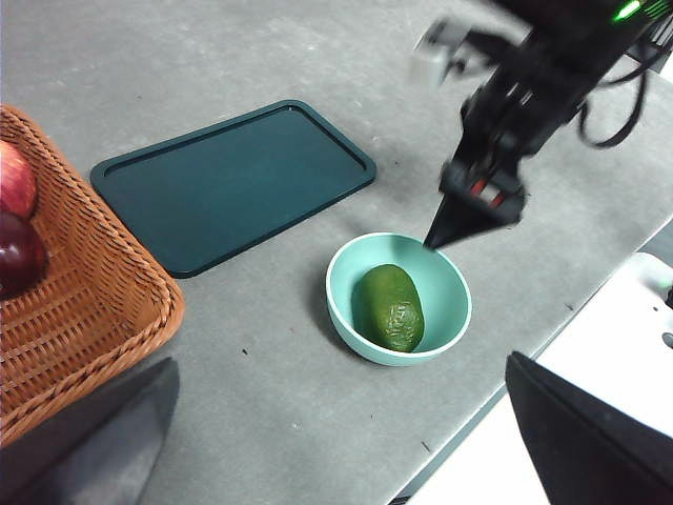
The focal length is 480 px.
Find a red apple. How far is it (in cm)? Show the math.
Position in the image: (22, 249)
Endpoints: (22, 218), (22, 290)
Size in pixels = 290 - 218 = 72 px
Real size ≈ 5.3 cm
Depth = focal length * real size / size in pixels = 480 * 5.3 / 72 = 35.3 cm
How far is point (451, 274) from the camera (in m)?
0.410
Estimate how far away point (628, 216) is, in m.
0.578
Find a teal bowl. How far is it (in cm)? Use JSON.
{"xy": [440, 283], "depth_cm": 41.6}
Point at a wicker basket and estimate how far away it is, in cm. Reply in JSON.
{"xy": [106, 305], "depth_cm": 37.3}
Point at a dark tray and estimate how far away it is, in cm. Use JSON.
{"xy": [206, 194], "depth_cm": 47.4}
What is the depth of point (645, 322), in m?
0.477
